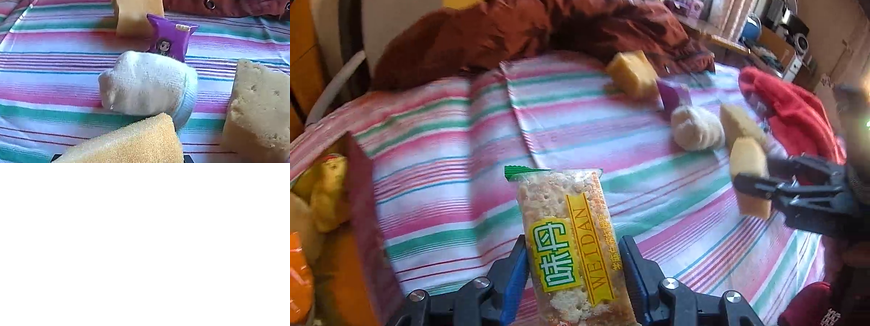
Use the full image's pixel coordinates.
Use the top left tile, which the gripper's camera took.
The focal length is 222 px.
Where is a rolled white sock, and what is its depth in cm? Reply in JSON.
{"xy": [145, 84], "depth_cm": 16.3}
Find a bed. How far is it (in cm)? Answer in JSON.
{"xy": [58, 49], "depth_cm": 24.4}
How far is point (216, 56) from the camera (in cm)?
22.5
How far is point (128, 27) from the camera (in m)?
0.23
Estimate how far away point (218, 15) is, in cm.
25.5
